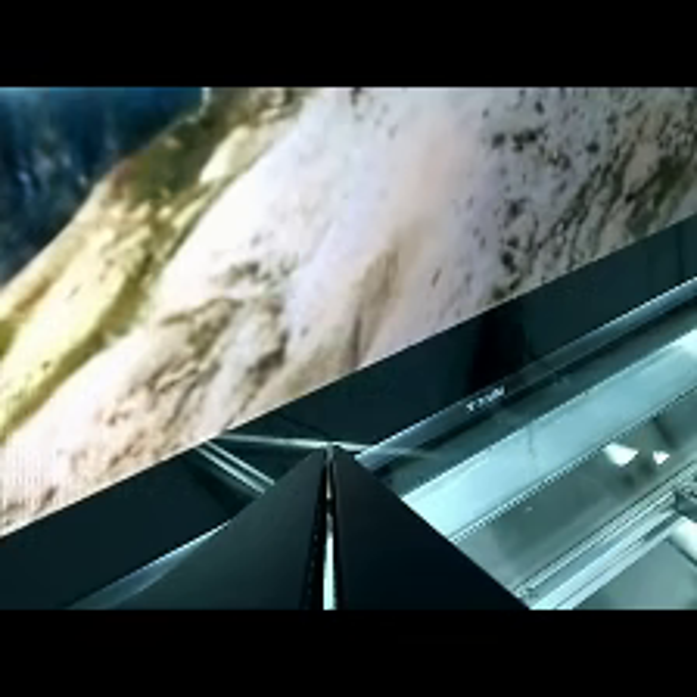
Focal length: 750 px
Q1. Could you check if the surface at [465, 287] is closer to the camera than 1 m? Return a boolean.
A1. true

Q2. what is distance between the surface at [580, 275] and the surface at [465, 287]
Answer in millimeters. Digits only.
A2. 97

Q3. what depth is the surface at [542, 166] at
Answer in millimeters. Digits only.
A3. 427

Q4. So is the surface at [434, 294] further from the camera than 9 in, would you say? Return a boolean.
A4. true

